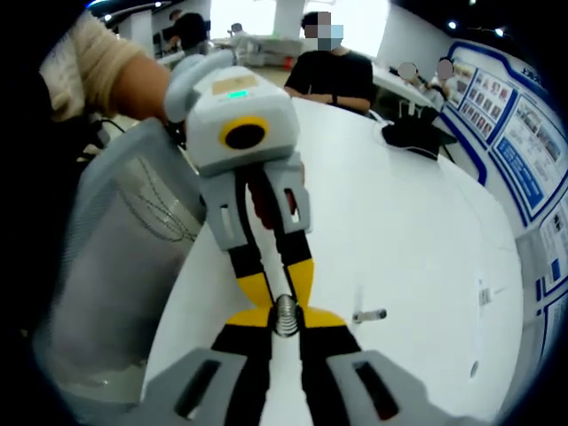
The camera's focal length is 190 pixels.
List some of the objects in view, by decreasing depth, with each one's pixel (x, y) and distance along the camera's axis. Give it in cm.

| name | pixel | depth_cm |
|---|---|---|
| black bag | [416, 135] | 39.2 |
| small metal cylinder | [359, 317] | 19.2 |

